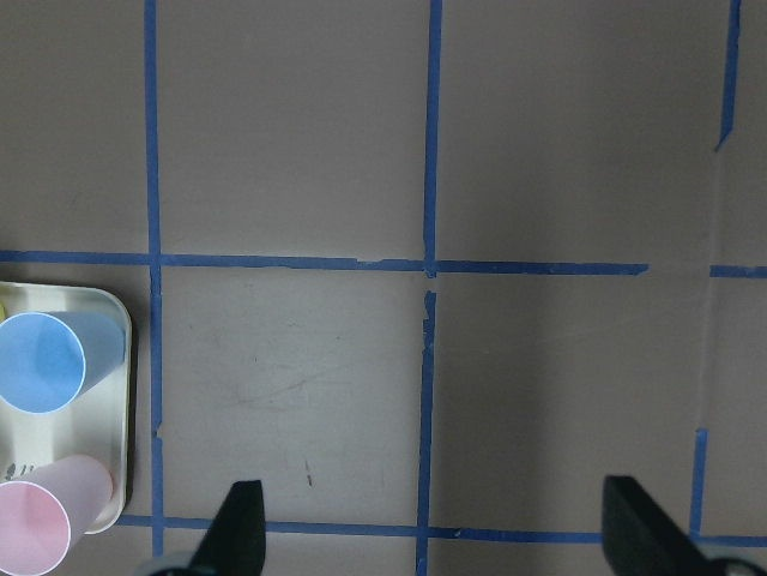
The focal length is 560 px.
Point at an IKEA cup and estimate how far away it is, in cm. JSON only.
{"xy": [56, 354], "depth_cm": 47.0}
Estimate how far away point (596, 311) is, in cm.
47.7
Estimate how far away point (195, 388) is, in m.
0.495
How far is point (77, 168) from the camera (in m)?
0.480
